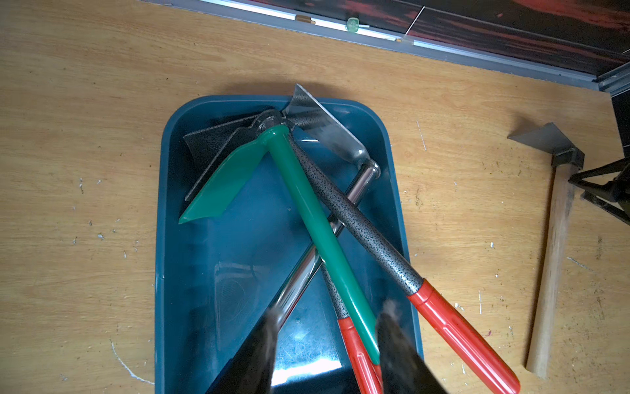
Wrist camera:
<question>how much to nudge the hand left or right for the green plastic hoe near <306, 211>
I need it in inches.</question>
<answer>Roughly 0.5 in left for the green plastic hoe near <306, 211>.</answer>
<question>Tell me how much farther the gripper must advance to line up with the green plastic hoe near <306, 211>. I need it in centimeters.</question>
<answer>12.3 cm along the approach axis.</answer>
